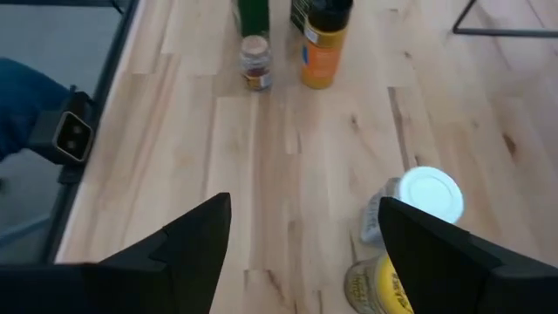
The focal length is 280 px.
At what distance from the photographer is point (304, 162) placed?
1.074ft

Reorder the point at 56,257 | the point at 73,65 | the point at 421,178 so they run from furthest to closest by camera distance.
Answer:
the point at 73,65, the point at 56,257, the point at 421,178

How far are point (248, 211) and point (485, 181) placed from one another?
0.271m

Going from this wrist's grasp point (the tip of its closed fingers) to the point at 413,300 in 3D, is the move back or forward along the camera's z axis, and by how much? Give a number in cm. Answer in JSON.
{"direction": "back", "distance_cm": 2.5}

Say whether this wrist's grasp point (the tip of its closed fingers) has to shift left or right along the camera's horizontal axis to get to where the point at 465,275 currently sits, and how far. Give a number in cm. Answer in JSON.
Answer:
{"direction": "right", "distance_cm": 3.2}

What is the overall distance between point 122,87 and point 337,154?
29.2 cm

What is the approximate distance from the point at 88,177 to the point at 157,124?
0.314 feet

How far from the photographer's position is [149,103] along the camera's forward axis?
1.180 feet

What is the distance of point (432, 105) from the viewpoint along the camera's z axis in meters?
0.366

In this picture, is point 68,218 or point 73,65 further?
point 73,65

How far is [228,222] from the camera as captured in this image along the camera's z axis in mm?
101

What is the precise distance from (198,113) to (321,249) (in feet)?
0.716

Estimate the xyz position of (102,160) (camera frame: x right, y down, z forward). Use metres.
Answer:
(-0.206, 0.002, 0.324)

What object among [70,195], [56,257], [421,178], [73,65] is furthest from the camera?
[73,65]

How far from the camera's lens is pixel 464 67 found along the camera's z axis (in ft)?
1.294

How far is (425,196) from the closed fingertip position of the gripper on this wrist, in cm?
12.7

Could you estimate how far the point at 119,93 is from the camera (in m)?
0.366

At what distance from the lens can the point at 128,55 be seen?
0.395 meters

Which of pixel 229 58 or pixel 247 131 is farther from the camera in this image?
pixel 229 58

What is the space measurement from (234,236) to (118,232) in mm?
120

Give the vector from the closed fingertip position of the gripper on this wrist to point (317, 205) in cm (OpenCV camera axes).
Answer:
(3.0, 3.1, 19.7)

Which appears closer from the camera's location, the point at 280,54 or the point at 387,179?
the point at 387,179

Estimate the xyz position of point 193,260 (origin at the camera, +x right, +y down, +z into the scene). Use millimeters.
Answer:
(-22, 25, 70)

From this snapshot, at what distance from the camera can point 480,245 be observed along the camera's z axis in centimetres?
6.8

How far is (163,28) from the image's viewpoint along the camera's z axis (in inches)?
16.50

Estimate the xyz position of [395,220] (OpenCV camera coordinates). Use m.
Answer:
(0.038, 0.020, 0.094)

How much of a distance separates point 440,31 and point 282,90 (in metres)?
0.265
